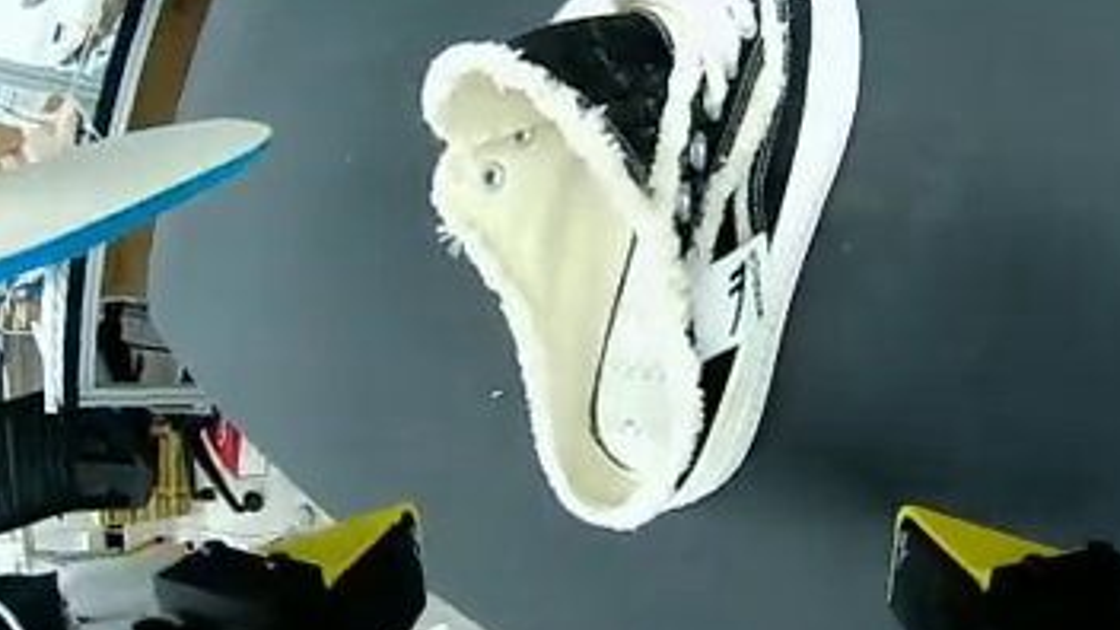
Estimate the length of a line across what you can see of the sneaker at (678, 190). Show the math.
Physical size ≈ 14.8 cm
Edges: (482, 273), (852, 118)
Size in the image = √((852 − 482)² + (273 − 118)²) = 401 px
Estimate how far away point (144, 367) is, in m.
1.63
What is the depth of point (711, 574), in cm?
26.0
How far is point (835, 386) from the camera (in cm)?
24.5
